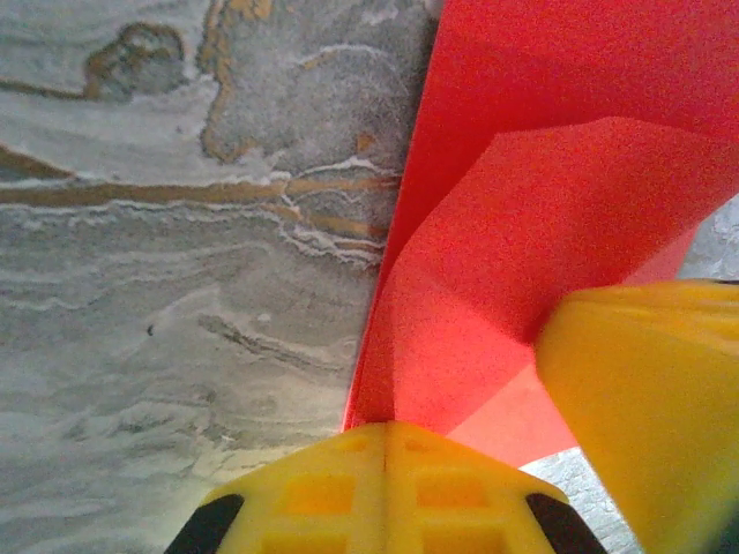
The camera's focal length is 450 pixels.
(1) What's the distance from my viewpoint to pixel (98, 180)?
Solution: about 4.8 cm
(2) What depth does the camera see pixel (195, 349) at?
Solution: about 6.3 cm
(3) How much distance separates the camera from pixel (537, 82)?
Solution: about 6.9 cm
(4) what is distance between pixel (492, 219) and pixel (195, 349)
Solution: about 5.1 cm
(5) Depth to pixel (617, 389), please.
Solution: about 7.1 cm
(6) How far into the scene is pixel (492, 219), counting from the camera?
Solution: about 7.7 cm
